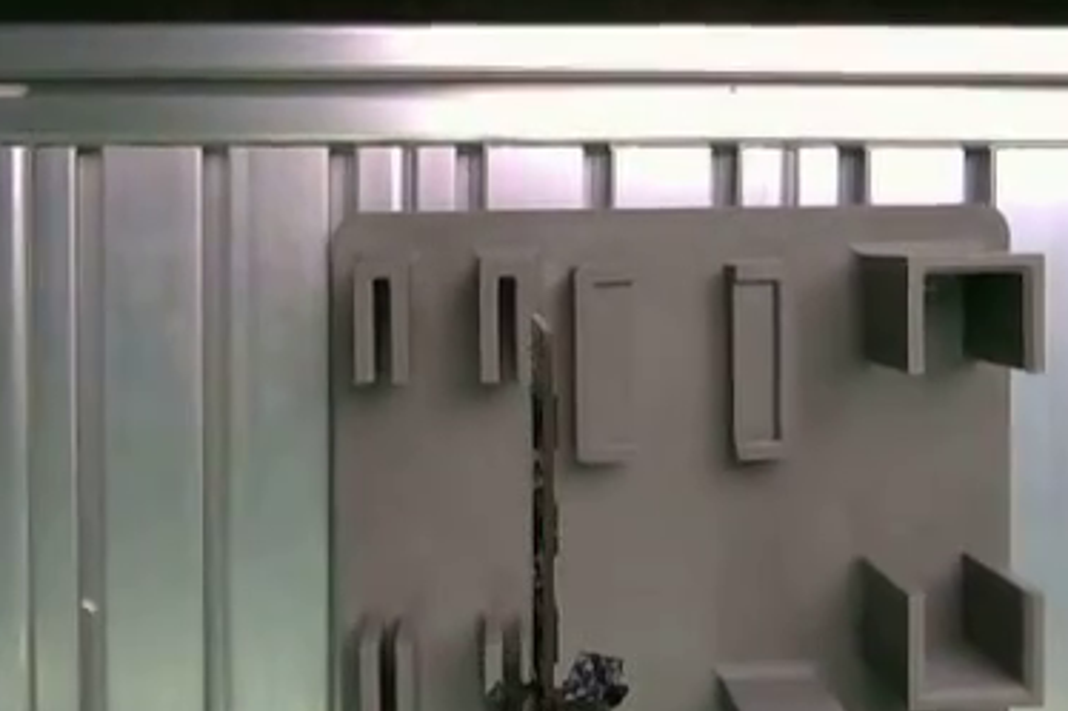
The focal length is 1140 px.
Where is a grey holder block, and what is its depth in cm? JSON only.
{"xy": [943, 301], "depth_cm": 34.6}
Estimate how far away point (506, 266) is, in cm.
32.5
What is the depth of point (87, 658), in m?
0.356
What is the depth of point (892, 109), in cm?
35.2
